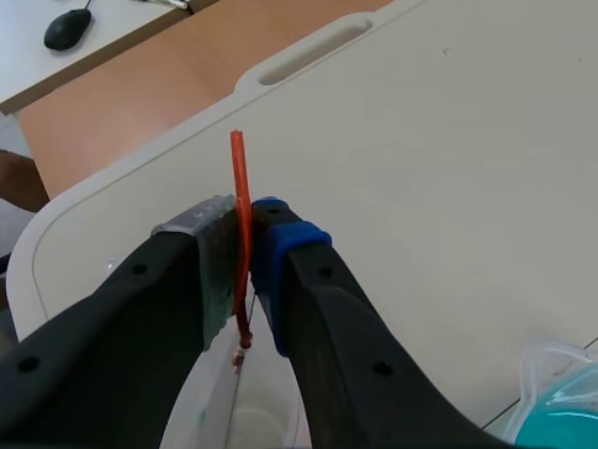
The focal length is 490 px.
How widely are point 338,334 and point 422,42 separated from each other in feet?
1.063

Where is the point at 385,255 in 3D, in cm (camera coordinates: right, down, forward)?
(4.8, 1.7, 27.2)

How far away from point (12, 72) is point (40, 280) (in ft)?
2.071

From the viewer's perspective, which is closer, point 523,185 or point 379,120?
point 523,185

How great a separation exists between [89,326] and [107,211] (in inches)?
10.43

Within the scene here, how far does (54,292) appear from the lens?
0.965 ft

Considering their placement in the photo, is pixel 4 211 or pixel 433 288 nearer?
pixel 433 288

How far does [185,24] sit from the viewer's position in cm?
77.7

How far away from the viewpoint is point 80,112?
27.94 inches

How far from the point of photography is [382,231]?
0.280 metres

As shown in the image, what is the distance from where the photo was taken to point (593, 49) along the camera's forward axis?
318 millimetres

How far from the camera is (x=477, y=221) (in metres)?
0.273

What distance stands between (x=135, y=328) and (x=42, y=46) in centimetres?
88.3

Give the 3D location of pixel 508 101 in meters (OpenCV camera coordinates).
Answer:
(0.136, -0.079, 0.309)

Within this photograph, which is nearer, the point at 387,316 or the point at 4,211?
the point at 387,316

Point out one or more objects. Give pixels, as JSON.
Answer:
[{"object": "blue solution beaker", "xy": [588, 438]}, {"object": "thin orange handle", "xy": [241, 200]}, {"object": "clear beaker", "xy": [227, 423]}]

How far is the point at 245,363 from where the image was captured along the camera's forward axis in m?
0.255

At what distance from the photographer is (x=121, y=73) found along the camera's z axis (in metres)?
0.740
